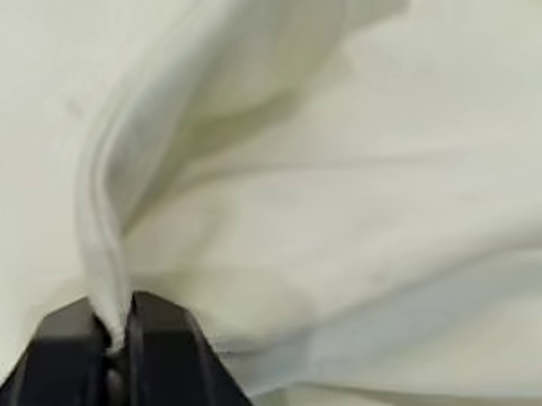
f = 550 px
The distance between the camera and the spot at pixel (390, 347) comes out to 0.107 m.
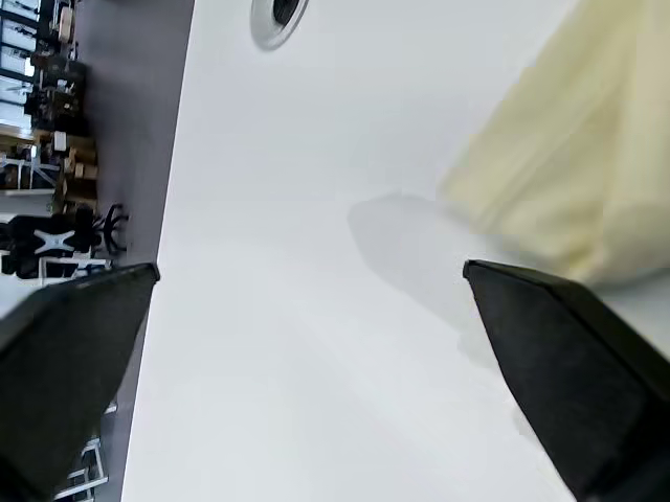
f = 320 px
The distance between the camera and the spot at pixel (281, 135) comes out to 0.226 m.
